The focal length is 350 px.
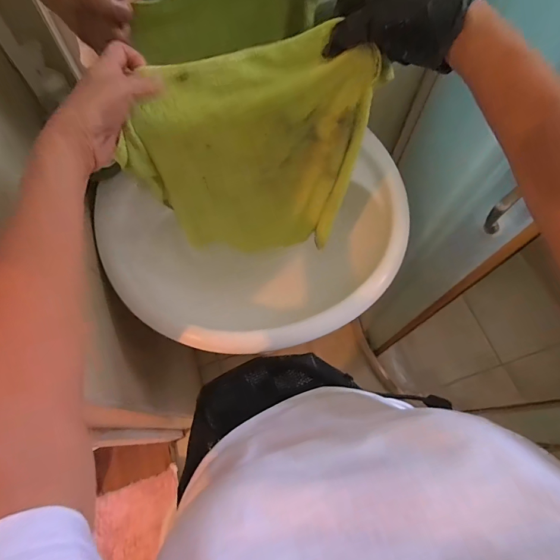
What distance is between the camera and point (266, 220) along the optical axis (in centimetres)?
58.2

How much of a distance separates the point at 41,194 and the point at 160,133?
0.530ft

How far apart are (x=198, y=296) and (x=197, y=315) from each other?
0.114ft

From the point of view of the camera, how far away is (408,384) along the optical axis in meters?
1.247

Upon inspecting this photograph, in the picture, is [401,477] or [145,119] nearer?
[401,477]

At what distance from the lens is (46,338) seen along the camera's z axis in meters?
0.227

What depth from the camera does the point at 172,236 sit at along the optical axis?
0.629 meters

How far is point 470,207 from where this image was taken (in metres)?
0.612

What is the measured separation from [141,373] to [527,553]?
82.1 centimetres

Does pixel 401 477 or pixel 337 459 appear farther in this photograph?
pixel 337 459

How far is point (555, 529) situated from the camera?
15.7 centimetres

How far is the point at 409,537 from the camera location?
168 mm

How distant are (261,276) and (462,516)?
1.793 feet

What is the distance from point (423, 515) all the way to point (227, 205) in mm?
460

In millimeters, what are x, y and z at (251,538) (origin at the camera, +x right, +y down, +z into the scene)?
(-14, 130, 174)

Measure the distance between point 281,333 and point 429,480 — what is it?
0.369 meters

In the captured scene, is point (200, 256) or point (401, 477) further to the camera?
point (200, 256)

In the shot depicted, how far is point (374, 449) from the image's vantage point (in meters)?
0.213

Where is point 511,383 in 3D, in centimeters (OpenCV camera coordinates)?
(87.8, 39.1, 131.4)

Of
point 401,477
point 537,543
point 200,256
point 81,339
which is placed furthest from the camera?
point 200,256

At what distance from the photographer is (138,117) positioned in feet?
1.167

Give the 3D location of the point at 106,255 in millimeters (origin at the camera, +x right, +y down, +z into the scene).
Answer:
(-291, -41, 580)

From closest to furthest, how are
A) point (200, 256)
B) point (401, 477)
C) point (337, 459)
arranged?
point (401, 477) < point (337, 459) < point (200, 256)
